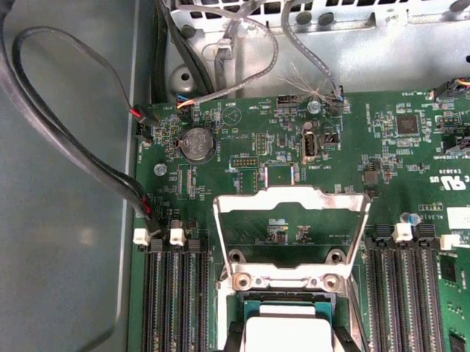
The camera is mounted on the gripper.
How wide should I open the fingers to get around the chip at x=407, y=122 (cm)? 1.1 cm or so.
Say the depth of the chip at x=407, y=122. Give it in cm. Depth: 16.5 cm.
